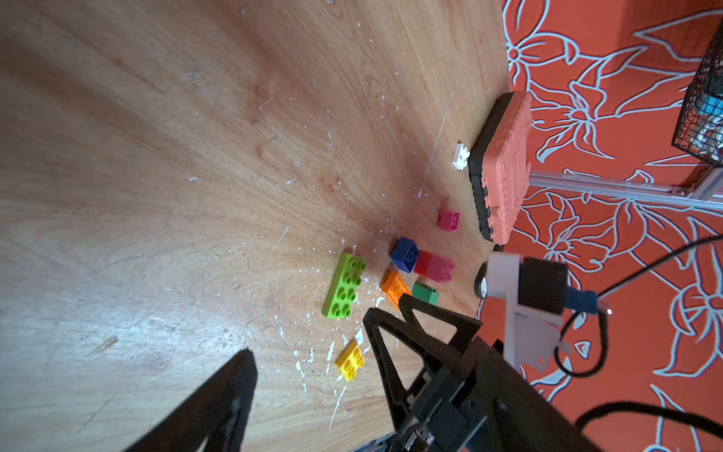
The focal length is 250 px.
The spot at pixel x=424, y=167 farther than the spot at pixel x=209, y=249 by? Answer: Close to 7.3 in.
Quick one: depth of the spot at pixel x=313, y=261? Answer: Maybe 9.3 in.
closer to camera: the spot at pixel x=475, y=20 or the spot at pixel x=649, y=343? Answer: The spot at pixel x=475, y=20 is closer to the camera.
